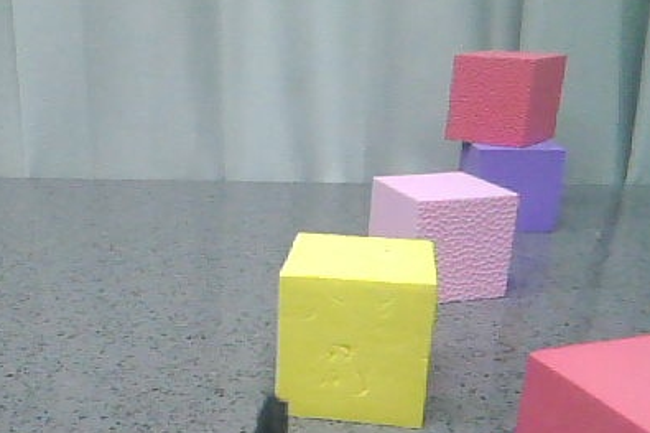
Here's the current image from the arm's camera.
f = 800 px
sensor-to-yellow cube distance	31cm
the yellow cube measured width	6cm
